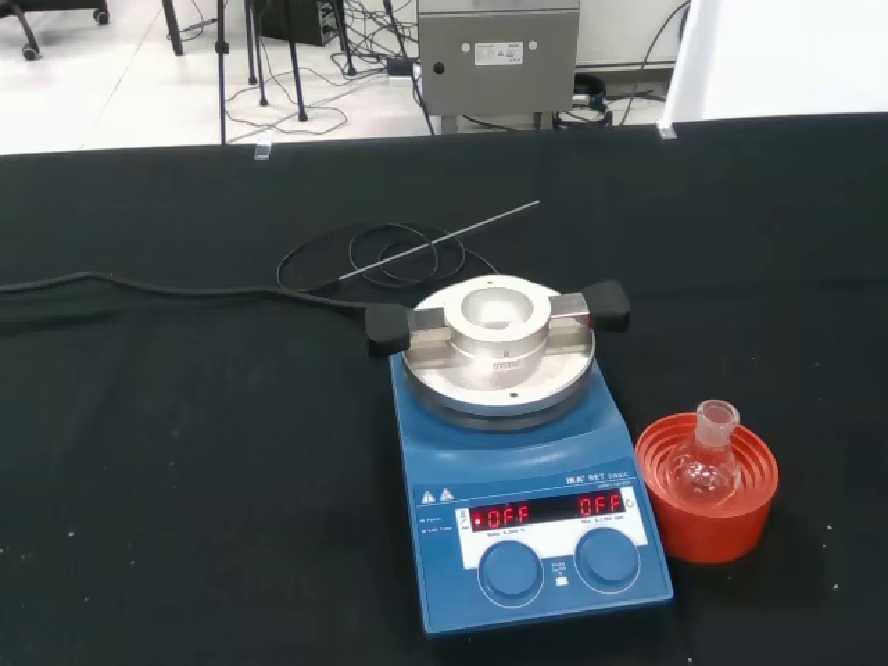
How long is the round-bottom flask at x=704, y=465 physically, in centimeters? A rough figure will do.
Approximately 7 centimeters
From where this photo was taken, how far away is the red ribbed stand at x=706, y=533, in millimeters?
Approximately 561 millimeters
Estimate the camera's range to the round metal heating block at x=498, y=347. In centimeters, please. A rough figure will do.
Approximately 58 centimeters
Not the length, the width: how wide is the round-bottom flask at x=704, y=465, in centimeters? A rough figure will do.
Approximately 4 centimeters
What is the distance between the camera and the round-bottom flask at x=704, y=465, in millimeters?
Approximately 574 millimeters
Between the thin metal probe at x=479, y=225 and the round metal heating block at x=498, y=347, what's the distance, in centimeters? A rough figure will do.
Approximately 34 centimeters
